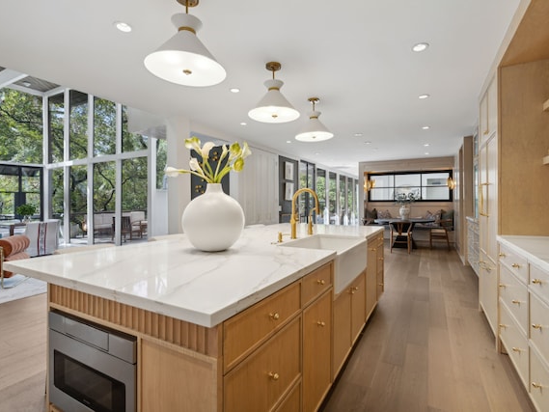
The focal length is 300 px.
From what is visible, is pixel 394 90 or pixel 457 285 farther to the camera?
pixel 457 285

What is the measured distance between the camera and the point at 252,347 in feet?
3.24

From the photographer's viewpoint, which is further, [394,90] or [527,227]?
[394,90]

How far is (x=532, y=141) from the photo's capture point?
2.18 metres

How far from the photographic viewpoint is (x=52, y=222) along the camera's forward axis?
6.58 metres

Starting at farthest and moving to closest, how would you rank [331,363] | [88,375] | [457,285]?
[457,285]
[331,363]
[88,375]

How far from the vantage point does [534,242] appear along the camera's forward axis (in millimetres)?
1960

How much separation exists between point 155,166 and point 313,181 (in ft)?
16.7

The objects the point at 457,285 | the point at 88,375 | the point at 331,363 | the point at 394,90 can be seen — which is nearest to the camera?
the point at 88,375

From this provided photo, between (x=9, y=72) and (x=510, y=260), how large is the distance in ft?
32.4

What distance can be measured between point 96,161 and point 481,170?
7338mm

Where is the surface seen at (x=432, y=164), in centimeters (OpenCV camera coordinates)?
(467, -122, 858)

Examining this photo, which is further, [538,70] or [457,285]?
[457,285]

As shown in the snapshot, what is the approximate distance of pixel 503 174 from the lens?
2268 mm

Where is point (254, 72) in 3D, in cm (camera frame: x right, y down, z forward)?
(-19, -130, 292)

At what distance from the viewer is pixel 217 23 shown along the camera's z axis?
2.13m

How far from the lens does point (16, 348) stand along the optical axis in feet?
8.20

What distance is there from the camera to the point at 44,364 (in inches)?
89.0

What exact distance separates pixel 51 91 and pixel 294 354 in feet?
32.2

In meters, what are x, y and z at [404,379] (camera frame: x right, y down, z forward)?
(0.87, 1.15, 1.95)

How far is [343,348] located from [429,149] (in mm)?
6474

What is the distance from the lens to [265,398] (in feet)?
3.53

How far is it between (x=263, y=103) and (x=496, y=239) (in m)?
2.22
